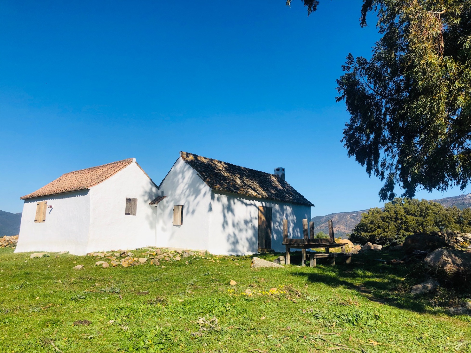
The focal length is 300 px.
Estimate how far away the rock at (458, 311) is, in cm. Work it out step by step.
Edges: (449, 310), (467, 310)
True span ≈ 40.7 cm
Span in pixels = 467 - 449 = 18 px
Distance from the camera = focal length × true span / span in pixels = 300 × 40.7 / 18 = 678.3 cm
